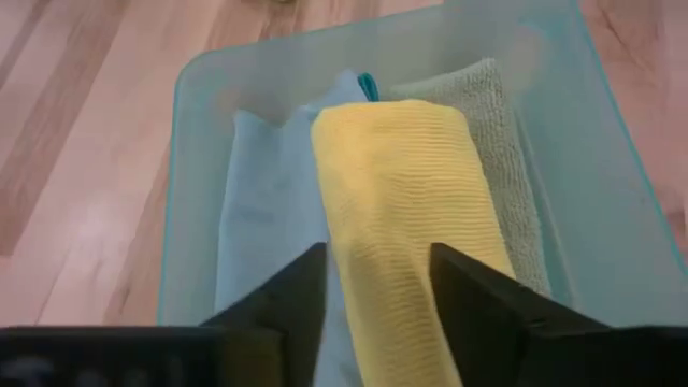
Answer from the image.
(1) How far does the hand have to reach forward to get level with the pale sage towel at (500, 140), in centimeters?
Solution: ~6.6 centimeters
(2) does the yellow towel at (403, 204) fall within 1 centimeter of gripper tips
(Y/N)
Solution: N
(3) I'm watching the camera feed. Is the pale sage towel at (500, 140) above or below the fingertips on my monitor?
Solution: above
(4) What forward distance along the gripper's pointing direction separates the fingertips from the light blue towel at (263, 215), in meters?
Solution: ~0.060 meters
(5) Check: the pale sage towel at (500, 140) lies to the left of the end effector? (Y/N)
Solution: N
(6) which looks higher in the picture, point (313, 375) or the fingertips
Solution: the fingertips
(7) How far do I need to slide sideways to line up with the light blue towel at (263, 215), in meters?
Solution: left 0.050 meters
